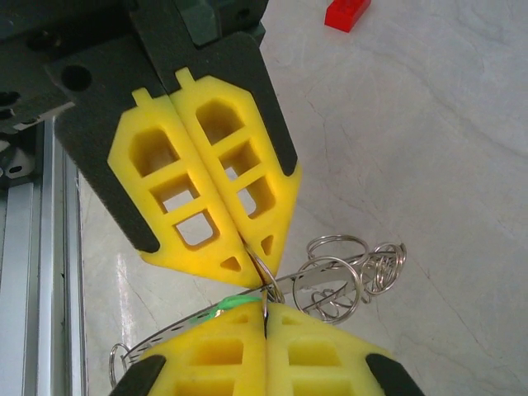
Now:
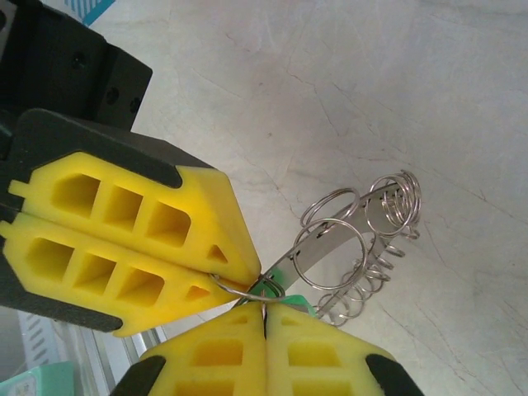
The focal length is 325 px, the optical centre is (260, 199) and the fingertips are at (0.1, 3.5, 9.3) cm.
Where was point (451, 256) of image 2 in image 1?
[386, 314]
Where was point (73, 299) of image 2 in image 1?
[138, 200]
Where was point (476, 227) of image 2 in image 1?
[415, 297]
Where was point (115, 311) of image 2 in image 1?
[161, 235]
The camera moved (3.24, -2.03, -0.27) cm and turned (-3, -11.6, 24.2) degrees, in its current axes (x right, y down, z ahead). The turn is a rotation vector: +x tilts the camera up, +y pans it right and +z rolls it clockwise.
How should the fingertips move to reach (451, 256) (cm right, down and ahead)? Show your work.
Match in image 1: (386, 314)
Lens distortion: small
Corrected for the turn = (386, 314) rotated by (3, 11.6, -24.2) degrees = (504, 226)
Disparity in x = 504 - 451 = 53 px
Pixels from centre = 504 - 260 = 244 px
Depth = (focal length * move right - pixels from centre * move ahead) / disparity = (325 * 3.24 - 244 * (-0.27)) / 53 = (1053 - (-65.88)) / 53 = 1118.88 / 53 = 21.1 cm
Right of the camera = (x - centre x) * depth / focal length = (451 - 260) * 21.1 / 325 = 12.4 cm
Down from the camera = (y - centre y) * depth / focal length = (256 - 199) * 21.1 / 325 = 3.7 cm
From the fingertips = (right, down, depth) - fingertips = (12.4, 3.7, 21.1) - (0.1, 3.5, 9.3) = (12.3, 0.2, 11.8) cm
Between the fingers? no
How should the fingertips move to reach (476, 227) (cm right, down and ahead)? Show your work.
Match in image 1: (415, 297)
Lens distortion: small
Corrected for the turn = (415, 297) rotated by (3, 11.6, -24.2) degrees = (530, 196)
Disparity in x = 530 - 476 = 54 px
Pixels from centre = 530 - 260 = 270 px
Depth = (focal length * move right - pixels from centre * move ahead) / disparity = (325 * 3.24 - 270 * (-0.27)) / 54 = (1053 - (-72.9)) / 54 = 1125.9 / 54 = 20.9 cm
Right of the camera = (x - centre x) * depth / focal length = (476 - 260) * 20.9 / 325 = 13.9 cm
Down from the camera = (y - centre y) * depth / focal length = (227 - 199) * 20.9 / 325 = 1.8 cm
From the fingertips = (right, down, depth) - fingertips = (13.9, 1.8, 20.9) - (0.1, 3.5, 9.3) = (13.8, -1.7, 11.6) cm
Between the fingers? no
